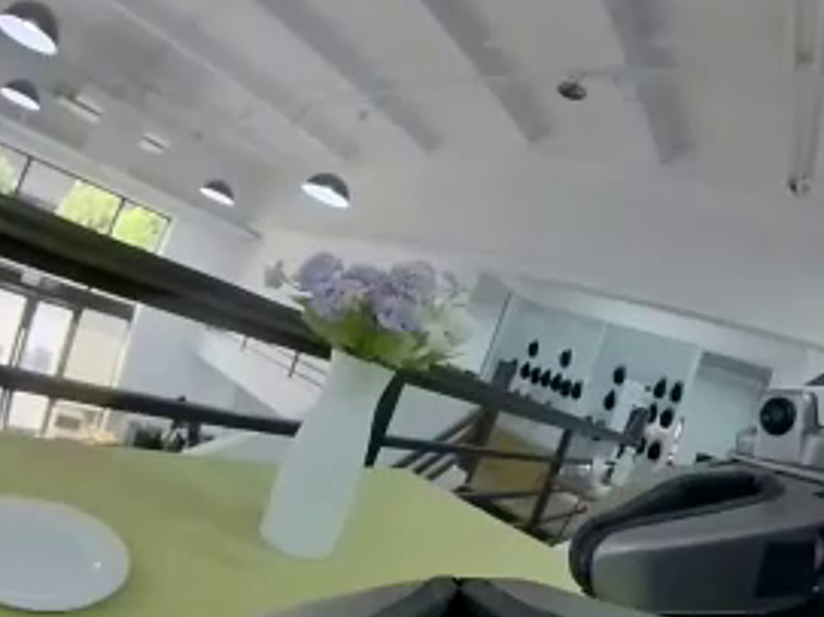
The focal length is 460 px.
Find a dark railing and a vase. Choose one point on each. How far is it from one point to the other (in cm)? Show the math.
Dark railing: pixel (38, 235), depth ≈ 46.6 cm
Vase: pixel (314, 493), depth ≈ 48.7 cm
Difference across the image ≈ 49.7 cm
Depth difference = 48.7 - 46.6 = 2.1 cm
Total distance = sqrt(difference across the image^2 + depth difference^2) = sqrt(49.7^2 + 2.1^2) = 49.7 cm
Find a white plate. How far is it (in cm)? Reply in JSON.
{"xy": [50, 536], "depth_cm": 28.9}
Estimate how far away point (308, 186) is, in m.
4.50
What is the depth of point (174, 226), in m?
5.80
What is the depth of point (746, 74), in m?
2.58
